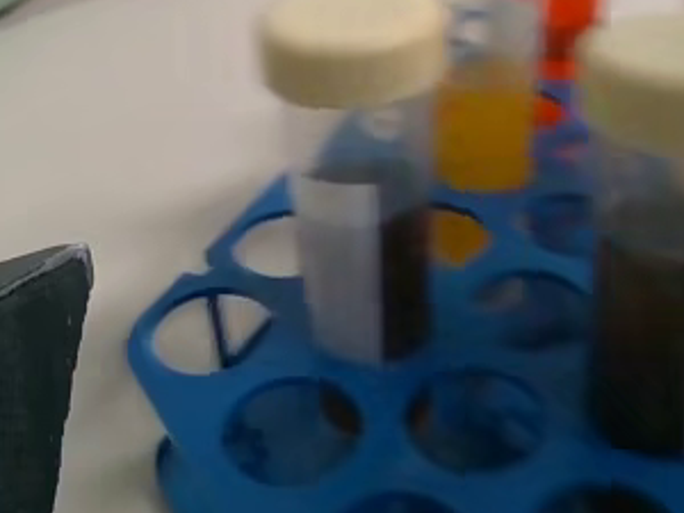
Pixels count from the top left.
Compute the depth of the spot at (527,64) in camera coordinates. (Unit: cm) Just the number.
22.7

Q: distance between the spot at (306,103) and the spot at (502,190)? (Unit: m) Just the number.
0.096

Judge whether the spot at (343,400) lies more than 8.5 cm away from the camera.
yes

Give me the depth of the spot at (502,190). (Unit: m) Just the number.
0.241

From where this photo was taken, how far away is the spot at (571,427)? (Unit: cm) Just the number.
17.0

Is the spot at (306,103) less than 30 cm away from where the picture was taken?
yes

